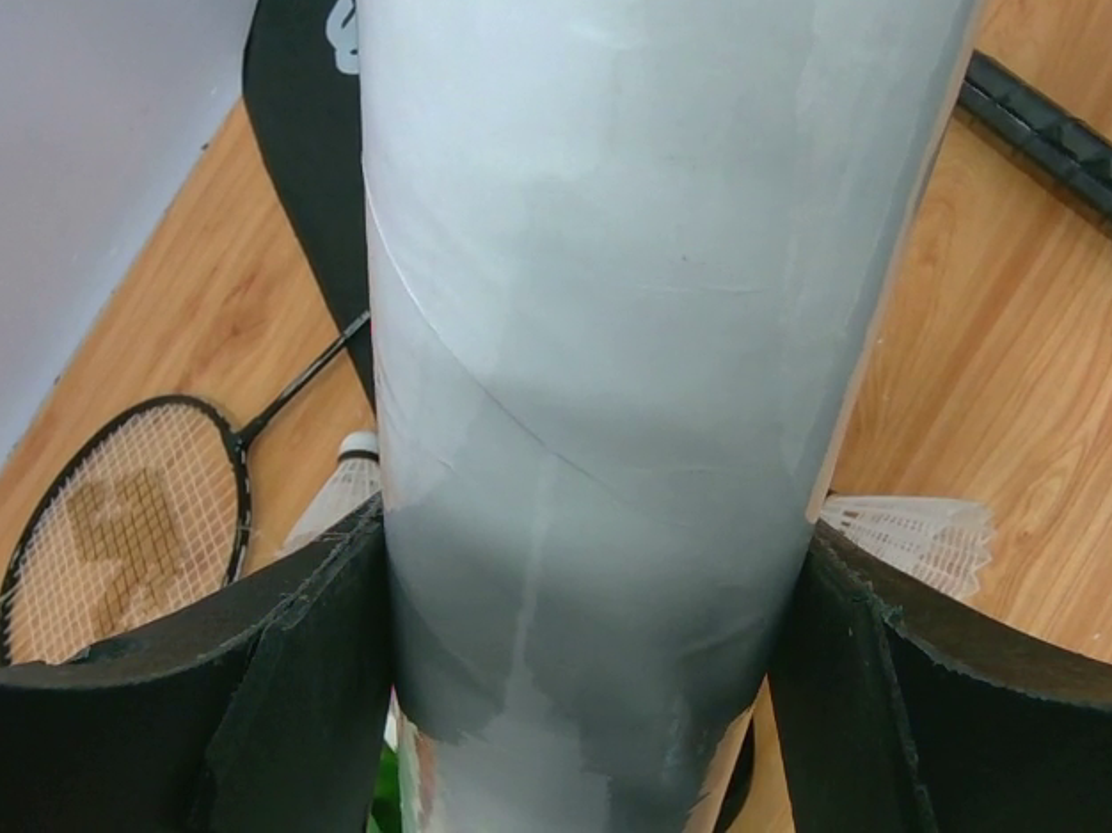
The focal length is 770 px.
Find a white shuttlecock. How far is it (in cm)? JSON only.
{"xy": [926, 535], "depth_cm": 26.0}
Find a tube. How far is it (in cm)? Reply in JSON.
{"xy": [649, 141], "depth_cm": 6.4}
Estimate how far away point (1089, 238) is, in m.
0.319
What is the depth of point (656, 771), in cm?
10.6
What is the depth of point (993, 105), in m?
0.332
